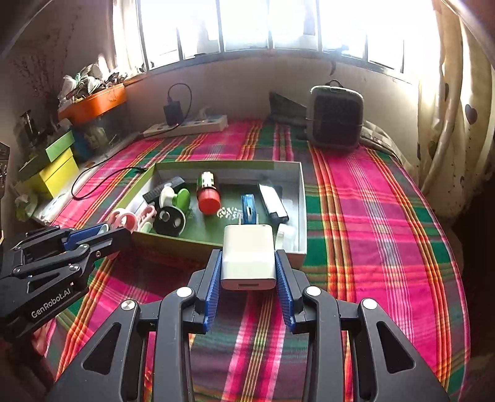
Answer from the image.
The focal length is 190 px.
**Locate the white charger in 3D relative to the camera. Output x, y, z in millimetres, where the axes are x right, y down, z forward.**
(1, 29, 109)

